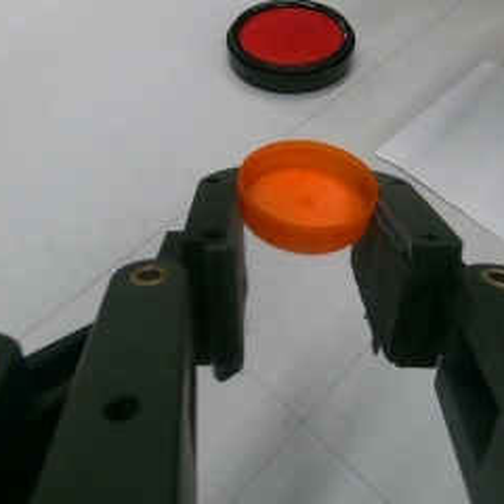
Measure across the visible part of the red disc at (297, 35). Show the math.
True span ≈ 5.5 cm
Opposite edges: (240, 35), (343, 35)
Span in the image = 343 - 240 = 103 px
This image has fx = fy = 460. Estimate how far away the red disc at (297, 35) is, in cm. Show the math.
Depth = focal length · true span / span in the image = 460 · 5.5 / 103 = 24.6 cm
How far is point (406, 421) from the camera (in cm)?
14.7
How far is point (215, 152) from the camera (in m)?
0.213
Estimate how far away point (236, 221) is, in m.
0.091
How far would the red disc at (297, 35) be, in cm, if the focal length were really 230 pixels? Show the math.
Depth = focal length · true span / span in the image = 230 · 5.5 / 103 = 12.3 cm
